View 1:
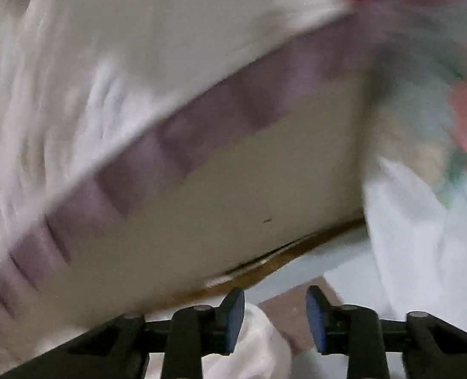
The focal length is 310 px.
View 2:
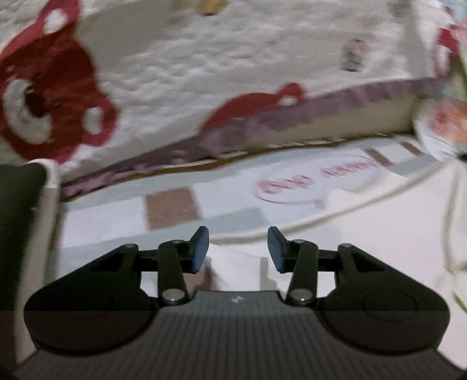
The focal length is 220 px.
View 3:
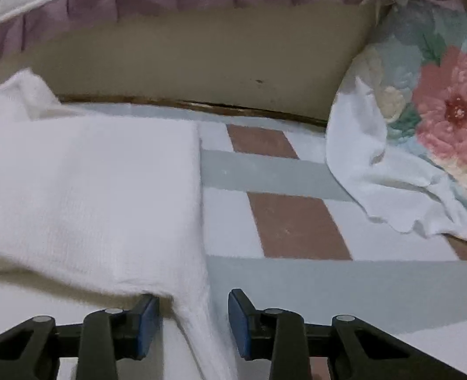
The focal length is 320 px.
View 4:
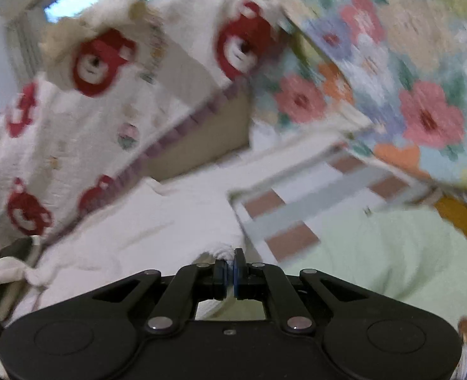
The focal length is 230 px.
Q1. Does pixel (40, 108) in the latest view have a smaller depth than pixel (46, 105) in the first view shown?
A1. no

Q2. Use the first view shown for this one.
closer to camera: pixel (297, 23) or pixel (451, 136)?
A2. pixel (297, 23)

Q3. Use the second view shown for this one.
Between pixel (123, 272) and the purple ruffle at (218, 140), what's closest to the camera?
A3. pixel (123, 272)

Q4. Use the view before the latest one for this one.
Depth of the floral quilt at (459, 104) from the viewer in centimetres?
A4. 38.3 cm

